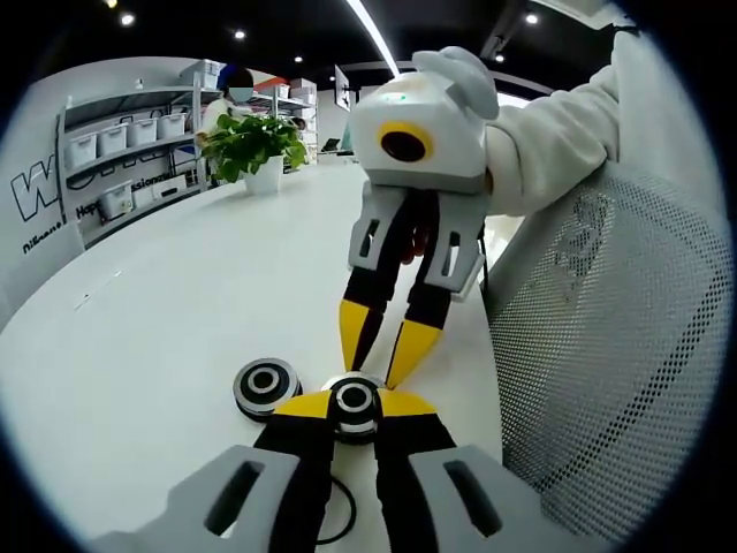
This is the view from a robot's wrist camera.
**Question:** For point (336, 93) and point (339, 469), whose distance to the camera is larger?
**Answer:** Point (336, 93)

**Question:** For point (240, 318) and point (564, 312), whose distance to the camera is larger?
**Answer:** Point (240, 318)

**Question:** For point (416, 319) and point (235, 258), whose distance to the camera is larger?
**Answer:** Point (235, 258)

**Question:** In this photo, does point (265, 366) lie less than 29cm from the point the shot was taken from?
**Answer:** Yes

